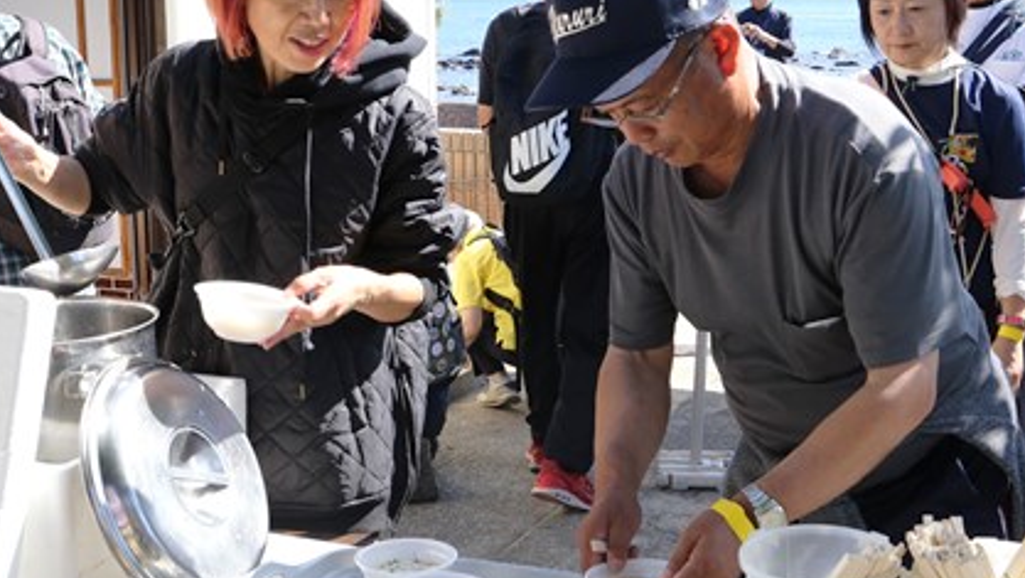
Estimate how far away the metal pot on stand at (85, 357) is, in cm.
176.9
